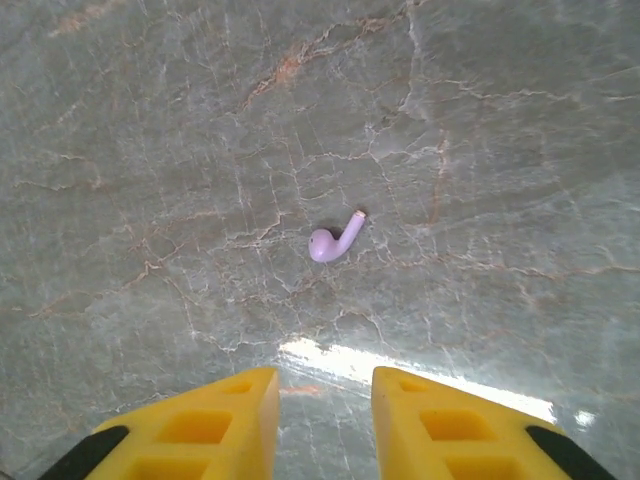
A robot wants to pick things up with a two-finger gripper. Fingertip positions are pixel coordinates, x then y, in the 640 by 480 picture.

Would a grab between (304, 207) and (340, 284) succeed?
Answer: Yes

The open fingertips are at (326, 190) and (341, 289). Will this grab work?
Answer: Yes

